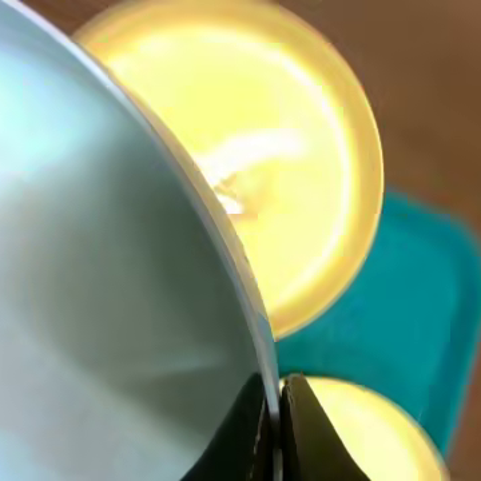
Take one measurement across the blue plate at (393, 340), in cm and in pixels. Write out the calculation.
Actual size ≈ 12.2 cm
Opposite edges: (367, 387), (450, 219)
Size in pixels = √((450 − 367)² + (387 − 219)²) = 187 px
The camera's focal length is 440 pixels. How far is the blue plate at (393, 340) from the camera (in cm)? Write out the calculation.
Depth = focal length × actual size / size in pixels = 440 × 12.2 / 187 = 28.7 cm
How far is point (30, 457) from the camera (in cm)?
12.6
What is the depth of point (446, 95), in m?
0.290
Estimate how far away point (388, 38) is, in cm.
28.2
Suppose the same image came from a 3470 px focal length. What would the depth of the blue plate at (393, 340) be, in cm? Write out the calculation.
Depth = focal length × actual size / size in pixels = 3470 × 12.2 / 187 = 226.4 cm
